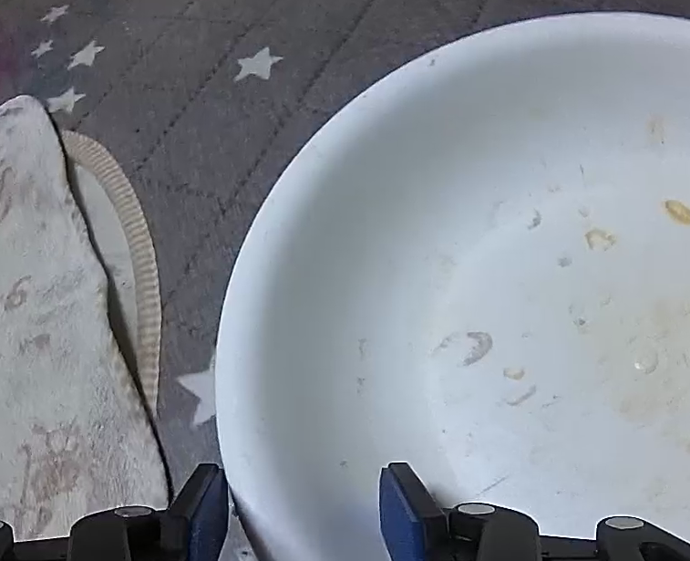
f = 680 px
Could you estimate how far the spot at pixel 228,556 is from the camera? (Unit: mm) Leave out the unit.
177
In this picture, how far from the camera is the spot at pixel 472,396? (Unit: mm) Leave out the unit.
187
Could you estimate how far the spot at pixel 318,348 is from the camera? (Unit: mm) Leave out the unit.
181
